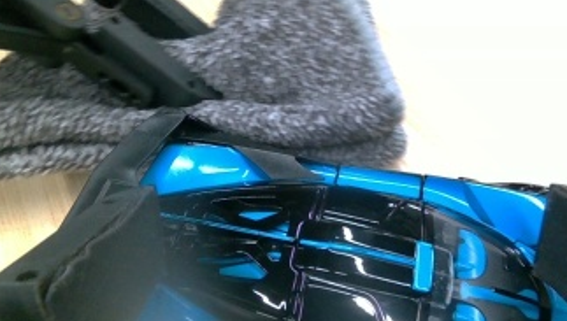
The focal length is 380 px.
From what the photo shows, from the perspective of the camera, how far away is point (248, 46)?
0.124 meters

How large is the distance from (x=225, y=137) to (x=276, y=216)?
1.35 inches

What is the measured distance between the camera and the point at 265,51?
124 mm

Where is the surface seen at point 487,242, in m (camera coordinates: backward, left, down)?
(-0.092, -0.052, 0.021)

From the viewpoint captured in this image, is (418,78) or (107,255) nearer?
(107,255)

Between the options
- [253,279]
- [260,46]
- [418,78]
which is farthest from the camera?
[418,78]

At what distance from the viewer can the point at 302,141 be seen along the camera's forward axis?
120 millimetres

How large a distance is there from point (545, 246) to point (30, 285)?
0.089 metres

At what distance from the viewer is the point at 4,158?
0.130 meters

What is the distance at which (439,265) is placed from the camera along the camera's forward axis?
3.26 inches

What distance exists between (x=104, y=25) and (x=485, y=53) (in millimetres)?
147

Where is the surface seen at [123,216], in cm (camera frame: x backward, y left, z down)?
(-7.1, 2.8, 1.0)

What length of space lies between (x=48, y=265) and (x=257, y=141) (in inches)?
2.80

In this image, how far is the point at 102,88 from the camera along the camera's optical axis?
4.98 inches

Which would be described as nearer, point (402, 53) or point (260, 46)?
point (260, 46)

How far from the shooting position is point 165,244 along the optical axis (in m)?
0.094

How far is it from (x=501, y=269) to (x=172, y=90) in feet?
0.345

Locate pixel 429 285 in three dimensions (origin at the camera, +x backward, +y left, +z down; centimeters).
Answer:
(-8.0, -3.2, 2.7)

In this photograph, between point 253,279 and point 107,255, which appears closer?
point 107,255

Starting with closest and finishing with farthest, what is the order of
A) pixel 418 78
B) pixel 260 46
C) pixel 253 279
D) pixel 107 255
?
pixel 107 255
pixel 253 279
pixel 260 46
pixel 418 78

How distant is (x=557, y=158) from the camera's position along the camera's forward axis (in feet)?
0.424

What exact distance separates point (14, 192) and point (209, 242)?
0.100m

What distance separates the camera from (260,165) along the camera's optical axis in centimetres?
11.0
